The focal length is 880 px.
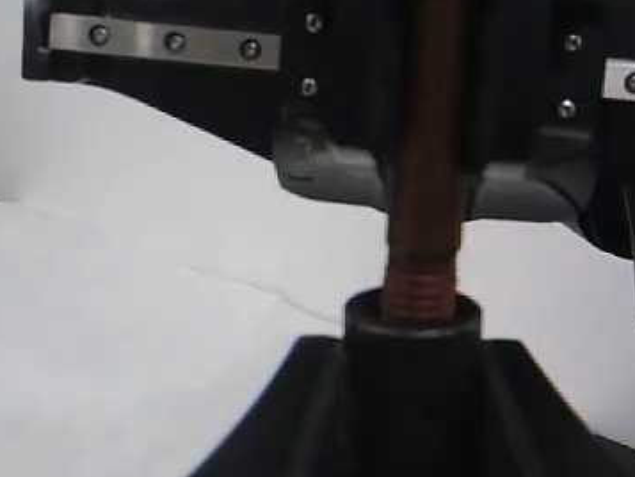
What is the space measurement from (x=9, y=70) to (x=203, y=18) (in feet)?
2.40

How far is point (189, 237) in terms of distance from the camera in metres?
0.86

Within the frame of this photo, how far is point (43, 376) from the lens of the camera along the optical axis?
63.6 cm

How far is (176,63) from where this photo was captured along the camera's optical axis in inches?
6.89

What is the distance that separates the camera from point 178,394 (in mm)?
659

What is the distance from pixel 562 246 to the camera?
2.426ft

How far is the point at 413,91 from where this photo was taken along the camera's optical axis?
0.10 metres

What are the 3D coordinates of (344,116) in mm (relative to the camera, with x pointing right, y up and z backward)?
(3, 14, -102)

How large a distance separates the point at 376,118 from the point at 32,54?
0.10m

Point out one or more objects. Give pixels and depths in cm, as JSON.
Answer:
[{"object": "sleeve", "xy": [411, 426], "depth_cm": 10.5}, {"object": "bolt", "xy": [438, 105], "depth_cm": 9.8}]

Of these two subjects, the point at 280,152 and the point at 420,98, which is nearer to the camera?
the point at 420,98

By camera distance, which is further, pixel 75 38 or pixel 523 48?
pixel 75 38

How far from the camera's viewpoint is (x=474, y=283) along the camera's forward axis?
0.78 m

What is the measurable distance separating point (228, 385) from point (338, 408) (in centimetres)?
59.2

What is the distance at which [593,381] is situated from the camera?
2.549 feet

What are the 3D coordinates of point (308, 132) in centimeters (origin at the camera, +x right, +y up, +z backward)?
(-0.2, 1.9, -15.6)

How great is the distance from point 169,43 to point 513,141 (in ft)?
0.31
